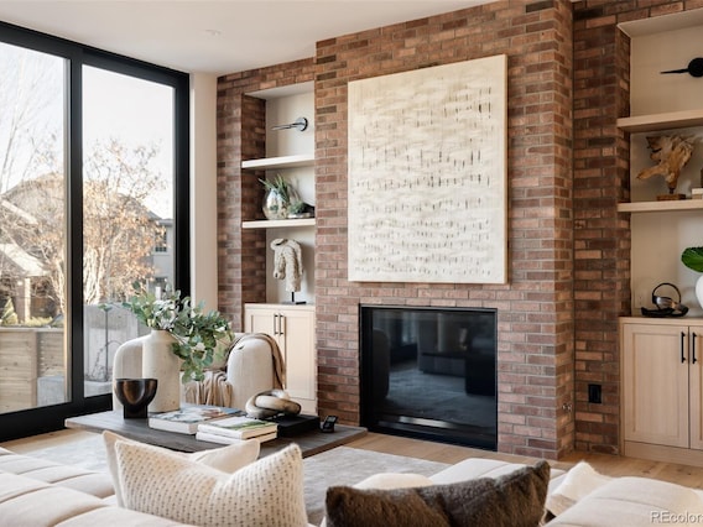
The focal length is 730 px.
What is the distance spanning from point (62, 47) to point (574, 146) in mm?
3425

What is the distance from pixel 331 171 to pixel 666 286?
2274 mm

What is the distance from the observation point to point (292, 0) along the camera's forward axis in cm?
429

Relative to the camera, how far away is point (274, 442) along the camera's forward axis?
3.03 meters

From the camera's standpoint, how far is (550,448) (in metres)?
4.24

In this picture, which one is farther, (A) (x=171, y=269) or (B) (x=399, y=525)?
(A) (x=171, y=269)

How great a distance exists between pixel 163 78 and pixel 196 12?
4.43 ft

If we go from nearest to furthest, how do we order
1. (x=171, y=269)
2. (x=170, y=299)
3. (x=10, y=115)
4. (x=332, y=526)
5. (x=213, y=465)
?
(x=332, y=526)
(x=213, y=465)
(x=170, y=299)
(x=10, y=115)
(x=171, y=269)

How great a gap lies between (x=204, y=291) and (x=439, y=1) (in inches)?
115

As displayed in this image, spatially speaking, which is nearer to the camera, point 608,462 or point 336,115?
point 608,462

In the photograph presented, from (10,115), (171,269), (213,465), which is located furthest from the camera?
(171,269)

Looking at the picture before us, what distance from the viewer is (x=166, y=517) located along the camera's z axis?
1394 mm

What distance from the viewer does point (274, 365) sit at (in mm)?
4564

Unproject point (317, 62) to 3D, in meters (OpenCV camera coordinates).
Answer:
(-0.24, -1.41, 5.15)

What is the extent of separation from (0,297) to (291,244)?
7.00ft

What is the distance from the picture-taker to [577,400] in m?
4.46

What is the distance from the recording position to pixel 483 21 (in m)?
4.43

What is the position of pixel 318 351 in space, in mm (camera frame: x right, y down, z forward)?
(-233, 626, 5180)

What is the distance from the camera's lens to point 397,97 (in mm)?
4719

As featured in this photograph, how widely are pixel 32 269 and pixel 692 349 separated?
4.08 m

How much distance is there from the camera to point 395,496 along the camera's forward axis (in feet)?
4.06

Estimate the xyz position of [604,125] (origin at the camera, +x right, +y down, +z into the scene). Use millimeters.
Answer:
(1491, -813, 4353)

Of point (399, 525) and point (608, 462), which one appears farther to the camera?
point (608, 462)
